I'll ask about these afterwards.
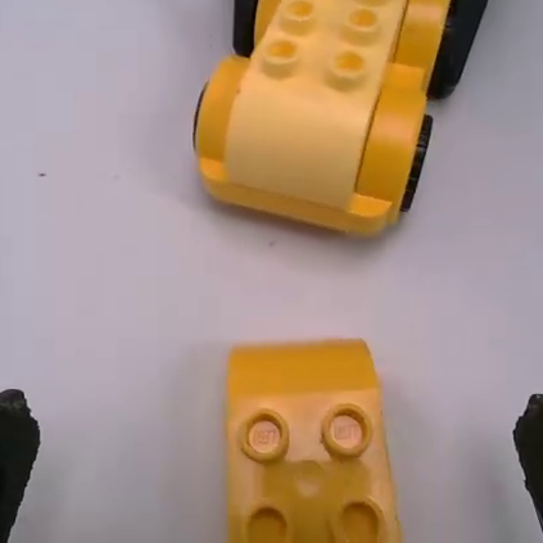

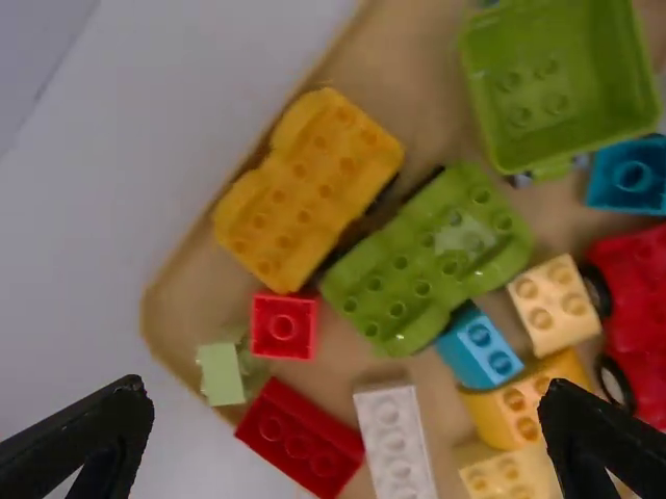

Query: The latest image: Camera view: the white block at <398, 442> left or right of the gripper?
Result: right
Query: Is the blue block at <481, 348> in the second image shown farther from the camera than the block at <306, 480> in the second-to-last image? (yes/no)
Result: Yes
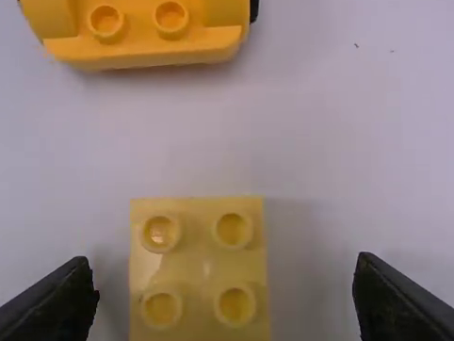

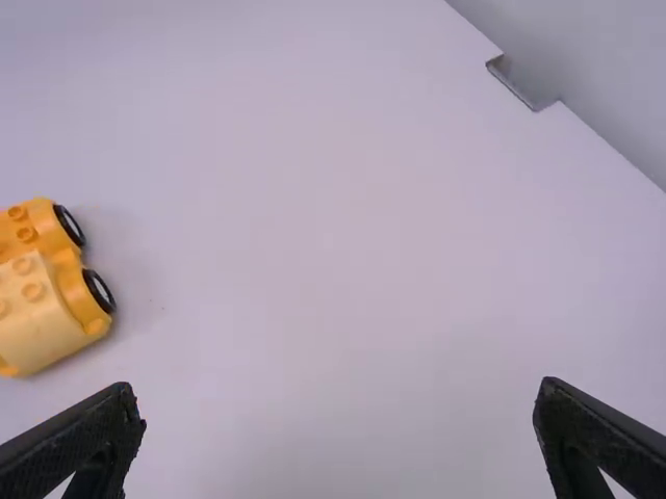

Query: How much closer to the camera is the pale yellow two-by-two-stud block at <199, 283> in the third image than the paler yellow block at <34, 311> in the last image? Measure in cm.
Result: 10.7
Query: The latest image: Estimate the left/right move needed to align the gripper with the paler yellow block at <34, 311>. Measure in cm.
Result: left by 14.3
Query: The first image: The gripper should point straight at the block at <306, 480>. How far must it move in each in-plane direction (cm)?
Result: right by 0.6, down by 0.9
